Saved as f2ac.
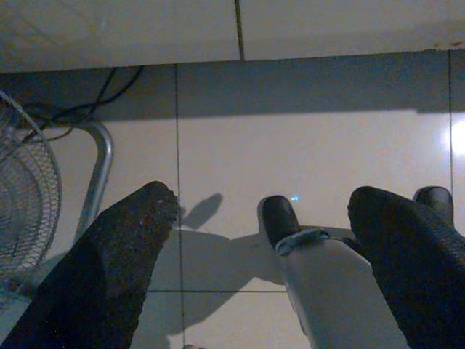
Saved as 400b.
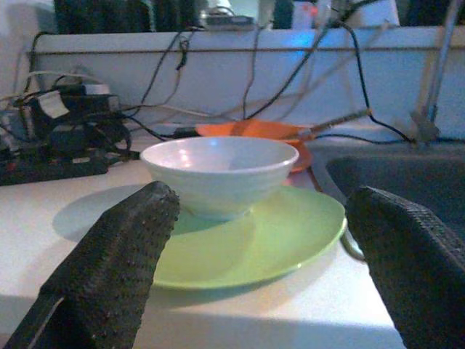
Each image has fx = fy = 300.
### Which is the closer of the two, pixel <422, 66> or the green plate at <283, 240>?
the green plate at <283, 240>

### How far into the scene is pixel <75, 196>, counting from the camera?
40.3cm

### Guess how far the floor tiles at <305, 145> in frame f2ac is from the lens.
61.9cm

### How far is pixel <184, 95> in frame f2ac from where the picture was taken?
63.6cm

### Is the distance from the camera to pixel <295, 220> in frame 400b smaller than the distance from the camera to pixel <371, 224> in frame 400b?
no

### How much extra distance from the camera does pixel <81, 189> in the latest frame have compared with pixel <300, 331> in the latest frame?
23.2cm

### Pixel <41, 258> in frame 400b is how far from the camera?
27.1cm

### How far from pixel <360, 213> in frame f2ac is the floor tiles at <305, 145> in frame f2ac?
53.8cm

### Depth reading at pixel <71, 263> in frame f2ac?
6.3cm

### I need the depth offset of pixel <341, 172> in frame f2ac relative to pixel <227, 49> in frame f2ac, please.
9.4cm

